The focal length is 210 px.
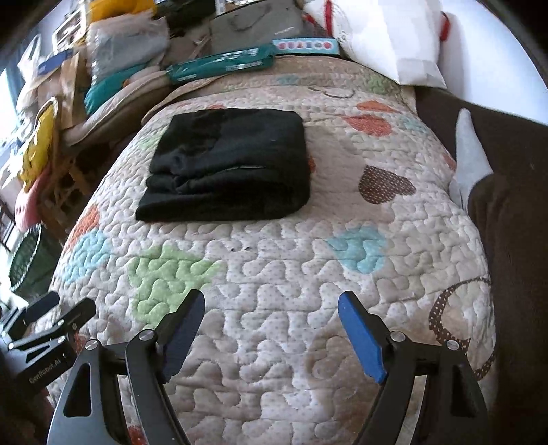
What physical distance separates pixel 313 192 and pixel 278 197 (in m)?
0.055

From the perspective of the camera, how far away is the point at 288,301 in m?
0.152

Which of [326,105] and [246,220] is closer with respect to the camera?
[246,220]

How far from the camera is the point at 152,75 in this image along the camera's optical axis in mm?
437

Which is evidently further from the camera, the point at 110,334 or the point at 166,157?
the point at 166,157

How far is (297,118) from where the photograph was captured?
24.0cm

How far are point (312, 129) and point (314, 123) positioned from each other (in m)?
0.023

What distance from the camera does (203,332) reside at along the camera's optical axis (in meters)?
0.137

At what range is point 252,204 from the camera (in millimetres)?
196

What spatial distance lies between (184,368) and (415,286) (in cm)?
19.4

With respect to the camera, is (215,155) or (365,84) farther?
(365,84)

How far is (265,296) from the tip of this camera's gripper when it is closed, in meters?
0.028

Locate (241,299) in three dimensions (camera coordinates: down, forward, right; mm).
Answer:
(48, 154, -23)

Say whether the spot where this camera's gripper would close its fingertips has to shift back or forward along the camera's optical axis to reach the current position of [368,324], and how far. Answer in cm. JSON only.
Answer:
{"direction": "back", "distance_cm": 4.9}

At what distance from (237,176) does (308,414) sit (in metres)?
0.187

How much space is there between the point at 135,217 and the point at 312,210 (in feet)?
0.643

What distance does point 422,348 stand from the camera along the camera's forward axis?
0.202ft

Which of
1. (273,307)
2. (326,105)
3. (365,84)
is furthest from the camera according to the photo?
(365,84)

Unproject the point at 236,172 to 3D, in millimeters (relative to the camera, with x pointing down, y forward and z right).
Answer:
(-54, 173, -29)

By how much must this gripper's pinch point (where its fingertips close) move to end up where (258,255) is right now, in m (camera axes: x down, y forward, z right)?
(-0.020, 0.051, -0.012)

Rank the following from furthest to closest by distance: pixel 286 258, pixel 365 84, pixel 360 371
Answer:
pixel 365 84, pixel 286 258, pixel 360 371

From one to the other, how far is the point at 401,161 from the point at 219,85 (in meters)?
0.533

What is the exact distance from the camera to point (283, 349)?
0.129m

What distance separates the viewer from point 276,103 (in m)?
0.371

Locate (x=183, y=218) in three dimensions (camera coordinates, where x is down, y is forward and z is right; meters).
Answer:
(-0.017, 0.204, -0.091)

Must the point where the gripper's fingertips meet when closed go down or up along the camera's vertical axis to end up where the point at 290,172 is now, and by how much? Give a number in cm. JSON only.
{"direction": "up", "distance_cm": 8.9}

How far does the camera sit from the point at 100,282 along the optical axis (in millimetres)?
162
